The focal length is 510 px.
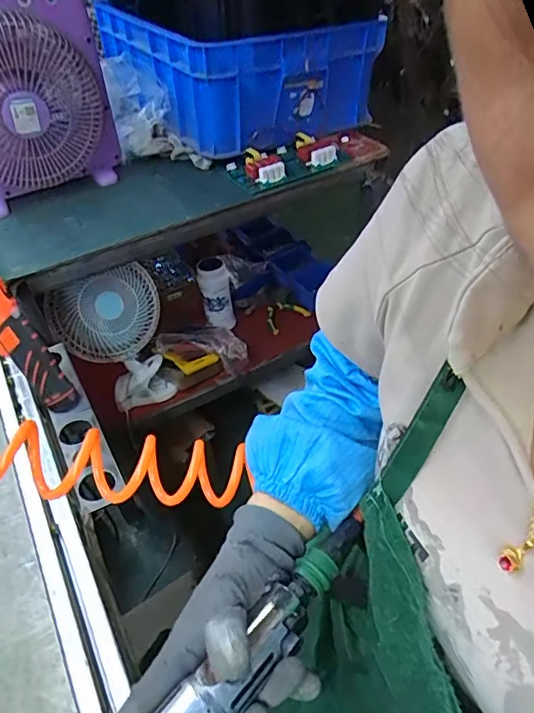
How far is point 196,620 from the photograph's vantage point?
327 mm

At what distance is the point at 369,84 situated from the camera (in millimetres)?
1064

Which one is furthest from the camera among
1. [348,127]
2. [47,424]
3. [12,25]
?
[348,127]

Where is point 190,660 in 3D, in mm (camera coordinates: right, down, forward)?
(-48, 192, 314)

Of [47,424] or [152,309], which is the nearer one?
[47,424]

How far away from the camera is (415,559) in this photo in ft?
0.85

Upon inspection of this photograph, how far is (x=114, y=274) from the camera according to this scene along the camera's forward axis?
931 mm

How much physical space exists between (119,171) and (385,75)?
1.917 feet

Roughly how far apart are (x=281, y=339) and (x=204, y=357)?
0.22 metres

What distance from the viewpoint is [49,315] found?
0.90 meters

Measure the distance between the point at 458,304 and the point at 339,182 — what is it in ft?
2.87

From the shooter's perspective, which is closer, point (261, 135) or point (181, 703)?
point (181, 703)

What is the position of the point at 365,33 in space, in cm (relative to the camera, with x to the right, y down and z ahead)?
(19.1, -62.8, 100.4)

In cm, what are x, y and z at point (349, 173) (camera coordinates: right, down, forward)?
(16.3, -36.2, 101.3)

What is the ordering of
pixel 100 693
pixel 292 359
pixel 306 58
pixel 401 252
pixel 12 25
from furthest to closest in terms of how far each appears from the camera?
pixel 292 359, pixel 306 58, pixel 12 25, pixel 100 693, pixel 401 252

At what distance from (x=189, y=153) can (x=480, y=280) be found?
0.93 meters

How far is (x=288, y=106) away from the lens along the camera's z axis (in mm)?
997

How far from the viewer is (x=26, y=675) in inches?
15.69

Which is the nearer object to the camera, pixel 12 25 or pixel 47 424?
pixel 47 424

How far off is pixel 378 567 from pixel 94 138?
2.929 feet

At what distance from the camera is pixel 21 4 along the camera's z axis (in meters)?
0.81

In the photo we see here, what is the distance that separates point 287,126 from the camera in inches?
40.13

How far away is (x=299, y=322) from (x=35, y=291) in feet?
2.09
